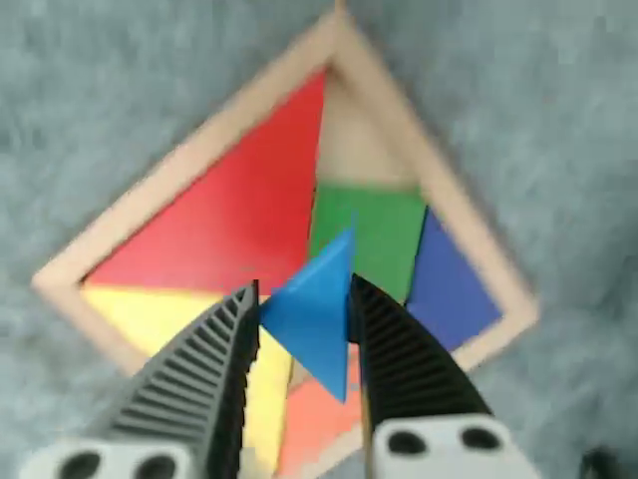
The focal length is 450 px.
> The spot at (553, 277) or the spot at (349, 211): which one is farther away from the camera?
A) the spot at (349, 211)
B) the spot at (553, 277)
B)
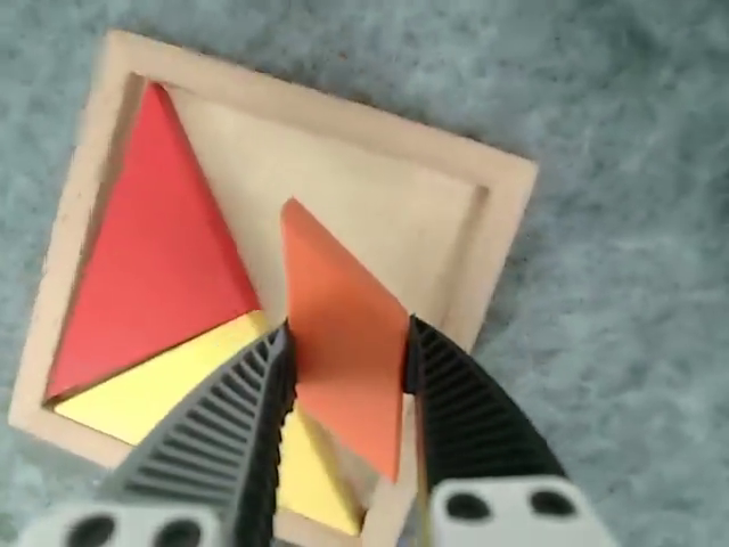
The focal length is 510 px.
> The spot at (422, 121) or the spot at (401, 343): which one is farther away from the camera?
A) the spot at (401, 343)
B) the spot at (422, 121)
B)
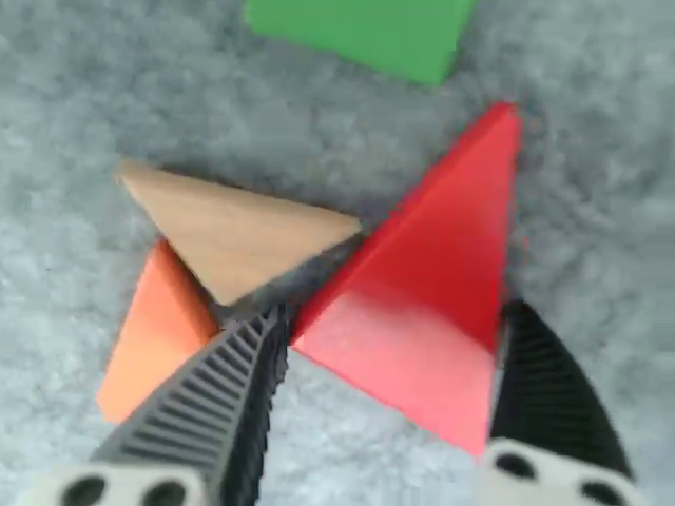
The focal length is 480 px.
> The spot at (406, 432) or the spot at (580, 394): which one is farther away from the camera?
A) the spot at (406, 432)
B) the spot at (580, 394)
A)
